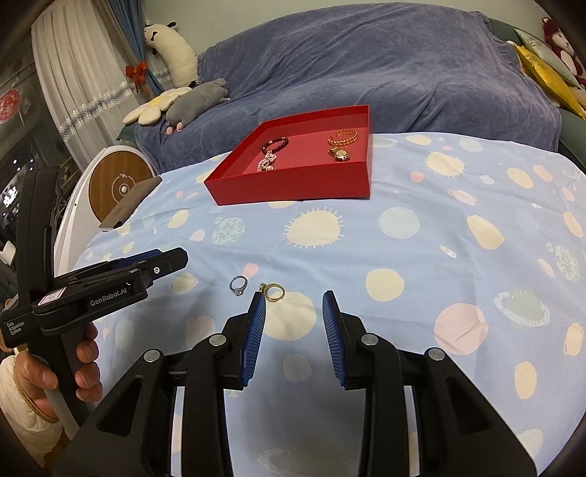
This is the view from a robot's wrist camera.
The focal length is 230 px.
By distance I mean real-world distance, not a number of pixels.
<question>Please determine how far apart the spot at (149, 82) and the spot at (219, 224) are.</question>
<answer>180.6 centimeters.</answer>
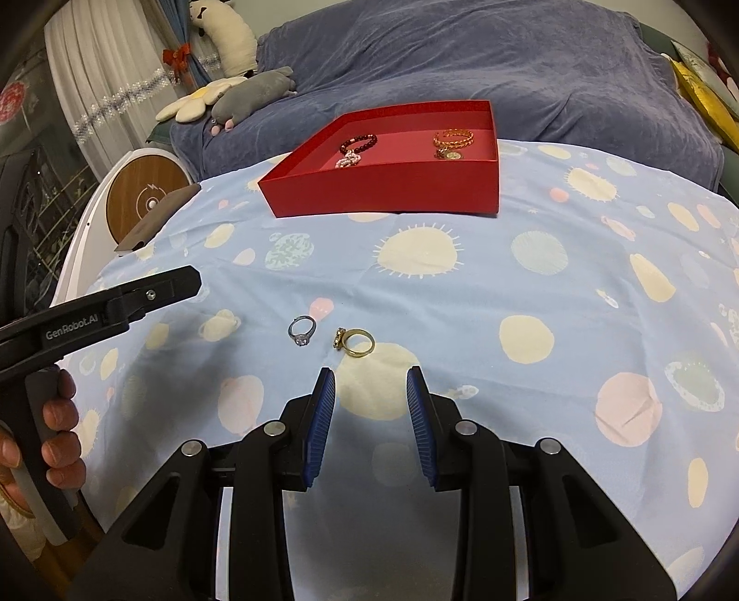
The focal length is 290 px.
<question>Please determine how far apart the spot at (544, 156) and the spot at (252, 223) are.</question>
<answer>37.2 centimeters.</answer>
